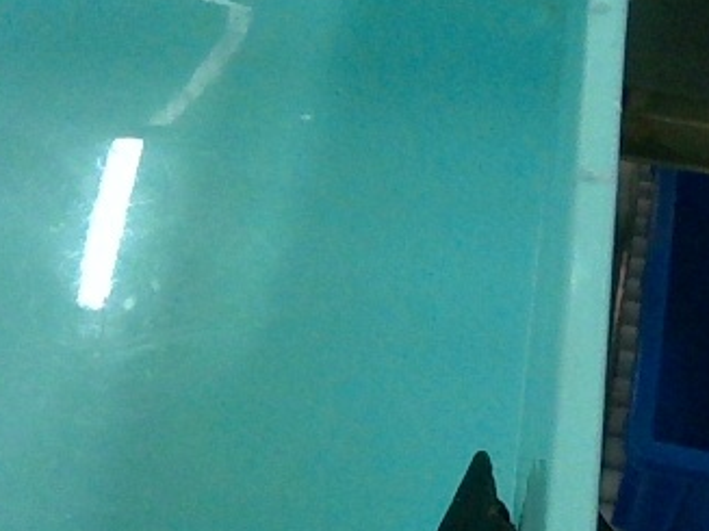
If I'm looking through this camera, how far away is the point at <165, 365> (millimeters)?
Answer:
192
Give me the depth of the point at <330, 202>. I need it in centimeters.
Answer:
19.8
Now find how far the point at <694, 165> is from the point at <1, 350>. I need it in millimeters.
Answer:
217
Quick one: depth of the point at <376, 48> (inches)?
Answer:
8.2
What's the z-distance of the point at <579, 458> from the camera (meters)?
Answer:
0.072
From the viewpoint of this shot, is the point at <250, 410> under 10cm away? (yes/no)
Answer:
No
